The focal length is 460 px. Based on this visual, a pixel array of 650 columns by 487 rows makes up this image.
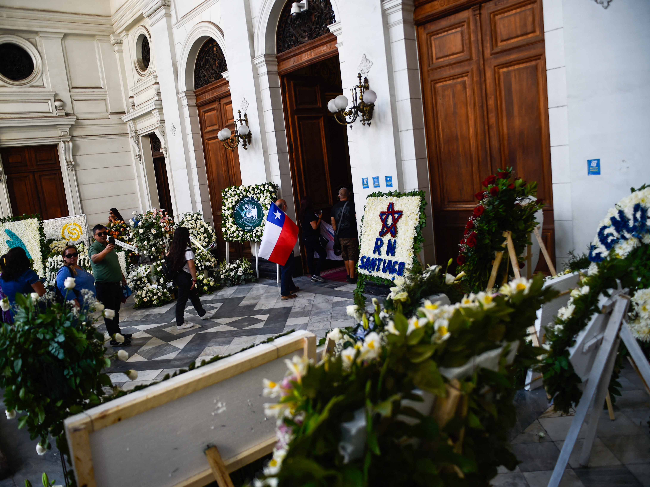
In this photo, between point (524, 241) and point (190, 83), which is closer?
point (524, 241)

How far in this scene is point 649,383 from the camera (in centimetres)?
231

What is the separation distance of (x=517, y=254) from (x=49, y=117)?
1184 centimetres

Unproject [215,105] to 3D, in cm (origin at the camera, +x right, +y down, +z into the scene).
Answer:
(-222, -278, 919)

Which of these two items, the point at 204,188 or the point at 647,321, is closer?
the point at 647,321

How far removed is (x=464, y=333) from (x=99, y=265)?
4.94 m

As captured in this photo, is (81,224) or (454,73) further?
(81,224)

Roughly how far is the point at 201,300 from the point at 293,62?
13.5ft

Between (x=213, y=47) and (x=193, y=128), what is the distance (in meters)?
1.73

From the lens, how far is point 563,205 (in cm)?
448

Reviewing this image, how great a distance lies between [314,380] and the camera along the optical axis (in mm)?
1285

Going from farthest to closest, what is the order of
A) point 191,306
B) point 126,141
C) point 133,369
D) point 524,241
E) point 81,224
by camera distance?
point 126,141
point 81,224
point 191,306
point 133,369
point 524,241

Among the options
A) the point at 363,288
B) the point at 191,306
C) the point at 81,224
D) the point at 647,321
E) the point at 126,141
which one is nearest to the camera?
the point at 647,321

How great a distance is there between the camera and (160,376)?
4.48m

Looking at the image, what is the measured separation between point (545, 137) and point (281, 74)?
14.9 ft

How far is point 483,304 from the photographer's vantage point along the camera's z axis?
5.36 feet

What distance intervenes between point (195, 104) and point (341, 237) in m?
5.02

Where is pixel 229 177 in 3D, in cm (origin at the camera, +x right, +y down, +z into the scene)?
(-194, -133, 924)

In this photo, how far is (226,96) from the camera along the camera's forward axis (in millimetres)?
8815

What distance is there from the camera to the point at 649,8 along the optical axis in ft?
11.7

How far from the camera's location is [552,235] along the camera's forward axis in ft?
15.4

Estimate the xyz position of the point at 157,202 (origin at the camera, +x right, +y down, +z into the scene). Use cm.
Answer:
(-466, -115, 1260)

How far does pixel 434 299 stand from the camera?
2510mm
